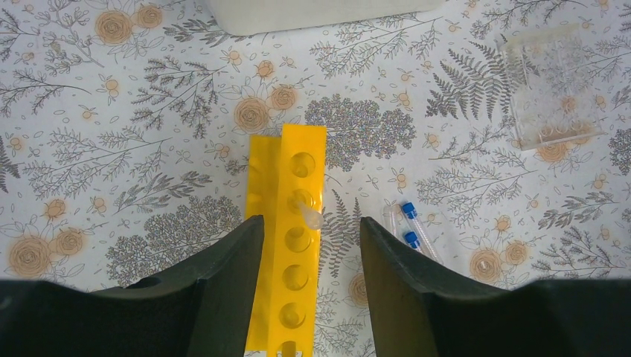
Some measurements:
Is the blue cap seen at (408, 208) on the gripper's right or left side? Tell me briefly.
From the hand's current position, the blue cap seen at (408, 208) is to the right.
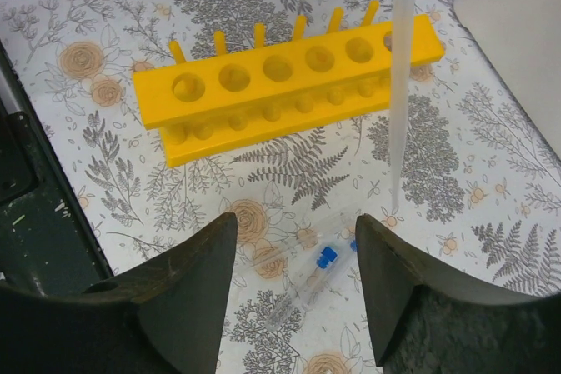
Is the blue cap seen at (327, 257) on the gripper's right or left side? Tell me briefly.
From the hand's current position, the blue cap seen at (327, 257) is to the right.
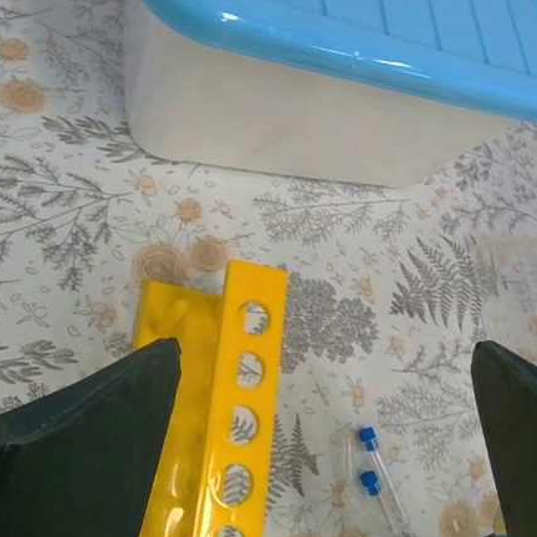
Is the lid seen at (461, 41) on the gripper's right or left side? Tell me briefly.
From the hand's current position, the lid seen at (461, 41) is to the right.
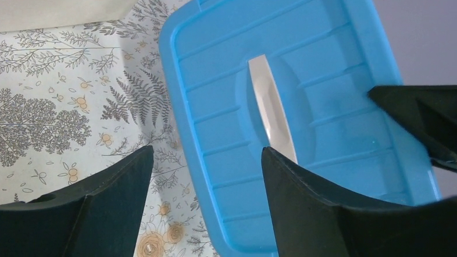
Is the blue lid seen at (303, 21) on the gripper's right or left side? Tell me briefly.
From the hand's current position, the blue lid seen at (303, 21) is to the right.
